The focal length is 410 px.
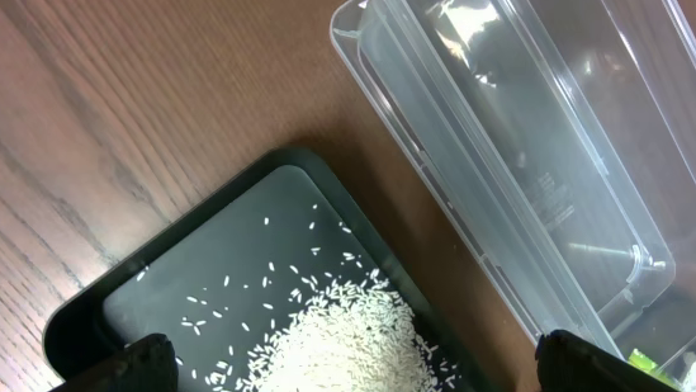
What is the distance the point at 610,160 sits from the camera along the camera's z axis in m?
0.33

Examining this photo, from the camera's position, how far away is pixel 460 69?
30.0 cm

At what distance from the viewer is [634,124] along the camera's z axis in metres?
0.33

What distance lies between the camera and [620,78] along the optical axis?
33.0cm

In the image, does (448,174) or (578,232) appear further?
(578,232)

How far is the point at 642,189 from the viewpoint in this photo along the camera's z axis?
0.34 meters

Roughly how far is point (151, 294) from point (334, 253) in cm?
12.1

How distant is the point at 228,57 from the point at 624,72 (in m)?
0.31

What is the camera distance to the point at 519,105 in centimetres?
31.0

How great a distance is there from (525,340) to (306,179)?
0.21 meters

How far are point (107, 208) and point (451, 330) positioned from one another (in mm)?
252

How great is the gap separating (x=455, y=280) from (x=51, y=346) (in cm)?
25.6

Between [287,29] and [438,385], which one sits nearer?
[287,29]

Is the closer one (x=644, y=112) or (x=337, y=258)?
(x=337, y=258)

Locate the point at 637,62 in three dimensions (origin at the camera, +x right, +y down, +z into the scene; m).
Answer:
(0.237, -0.109, 0.334)

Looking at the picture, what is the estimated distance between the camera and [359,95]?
0.29 m

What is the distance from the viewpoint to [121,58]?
0.852 feet

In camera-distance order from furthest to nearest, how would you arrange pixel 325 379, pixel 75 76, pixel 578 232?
pixel 578 232 → pixel 325 379 → pixel 75 76

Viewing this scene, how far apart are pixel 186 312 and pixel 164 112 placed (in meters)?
0.13

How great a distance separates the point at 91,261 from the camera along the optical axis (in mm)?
259

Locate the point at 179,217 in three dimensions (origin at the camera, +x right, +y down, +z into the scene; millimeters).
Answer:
(-109, 14, 268)

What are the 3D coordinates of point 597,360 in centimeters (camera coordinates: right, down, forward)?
(4.7, 3.1, 7.4)

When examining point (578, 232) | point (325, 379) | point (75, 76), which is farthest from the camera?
point (578, 232)
